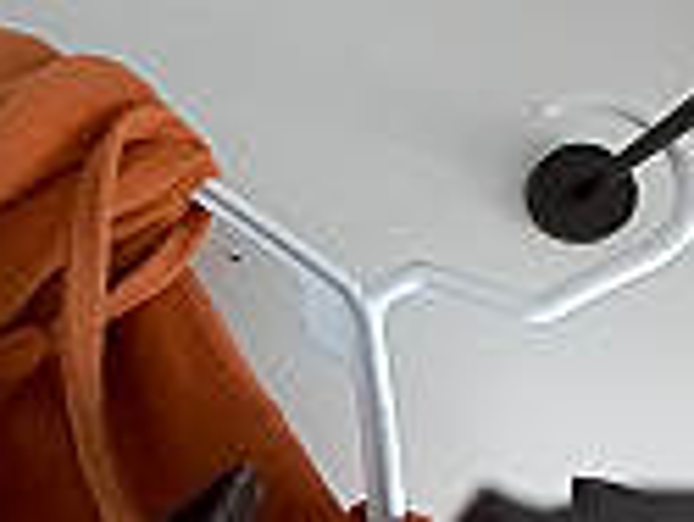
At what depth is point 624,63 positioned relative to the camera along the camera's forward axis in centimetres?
25.7

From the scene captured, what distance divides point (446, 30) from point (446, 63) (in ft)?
0.057

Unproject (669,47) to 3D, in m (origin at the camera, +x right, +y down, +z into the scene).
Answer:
(0.159, -0.106, 0.259)

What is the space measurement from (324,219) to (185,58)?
109 mm

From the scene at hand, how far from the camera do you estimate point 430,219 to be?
24.4 cm

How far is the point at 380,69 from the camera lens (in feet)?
0.829

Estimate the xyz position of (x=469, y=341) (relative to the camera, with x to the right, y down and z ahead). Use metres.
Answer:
(0.058, 0.039, 0.241)

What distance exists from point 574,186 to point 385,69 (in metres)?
0.107

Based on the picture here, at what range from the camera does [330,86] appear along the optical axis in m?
0.251

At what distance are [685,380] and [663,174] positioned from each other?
0.099m

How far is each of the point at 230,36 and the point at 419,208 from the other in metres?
0.130

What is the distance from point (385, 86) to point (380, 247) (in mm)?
81

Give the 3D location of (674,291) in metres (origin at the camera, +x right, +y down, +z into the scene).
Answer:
(0.156, 0.015, 0.247)

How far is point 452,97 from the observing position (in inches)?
9.93

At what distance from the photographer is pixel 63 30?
0.251m

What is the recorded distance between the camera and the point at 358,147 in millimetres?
248

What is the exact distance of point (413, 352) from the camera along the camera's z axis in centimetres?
24.0

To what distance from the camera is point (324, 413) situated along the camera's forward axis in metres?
0.243
